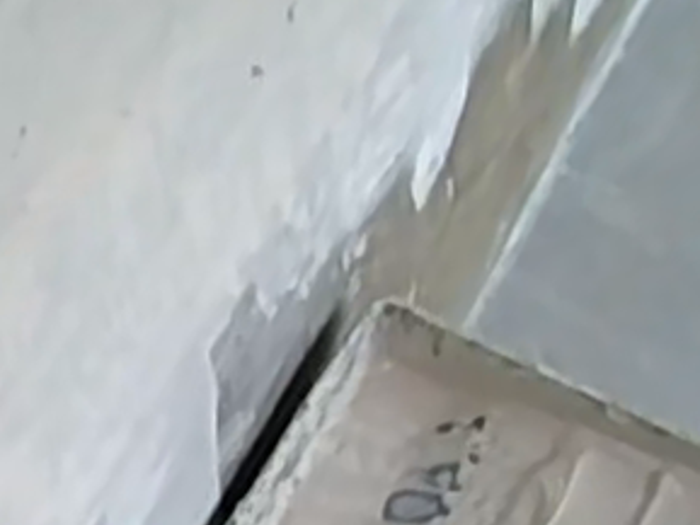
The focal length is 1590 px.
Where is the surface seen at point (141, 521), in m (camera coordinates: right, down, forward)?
(-0.129, 0.160, 0.981)

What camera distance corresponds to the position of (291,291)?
112.2 cm

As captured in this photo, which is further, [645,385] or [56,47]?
[645,385]

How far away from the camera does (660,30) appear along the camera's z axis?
211.3cm

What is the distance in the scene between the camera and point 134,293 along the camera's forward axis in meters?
0.844

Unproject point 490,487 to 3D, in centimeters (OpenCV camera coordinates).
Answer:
(10.7, 17.2, 120.8)

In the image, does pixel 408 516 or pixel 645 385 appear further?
pixel 645 385

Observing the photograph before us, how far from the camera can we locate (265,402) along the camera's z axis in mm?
1146

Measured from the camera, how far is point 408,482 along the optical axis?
1221 millimetres

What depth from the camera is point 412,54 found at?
1.191m

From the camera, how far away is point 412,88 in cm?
122.4

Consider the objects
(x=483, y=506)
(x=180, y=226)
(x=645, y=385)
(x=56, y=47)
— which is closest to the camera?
(x=56, y=47)

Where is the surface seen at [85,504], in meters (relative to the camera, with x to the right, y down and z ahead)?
(-0.147, 0.135, 0.886)

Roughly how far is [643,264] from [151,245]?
117.4cm

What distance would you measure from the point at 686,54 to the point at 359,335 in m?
0.982

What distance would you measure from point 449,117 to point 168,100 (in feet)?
1.943

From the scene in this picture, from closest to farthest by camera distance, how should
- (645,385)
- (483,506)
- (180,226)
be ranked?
(180,226) < (483,506) < (645,385)

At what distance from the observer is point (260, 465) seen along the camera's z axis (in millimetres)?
1146

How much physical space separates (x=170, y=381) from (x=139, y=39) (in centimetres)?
28.1

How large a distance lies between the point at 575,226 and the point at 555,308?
147mm

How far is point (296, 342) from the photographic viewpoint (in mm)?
1175

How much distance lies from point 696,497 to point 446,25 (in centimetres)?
41.5

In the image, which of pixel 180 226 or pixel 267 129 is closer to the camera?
pixel 180 226
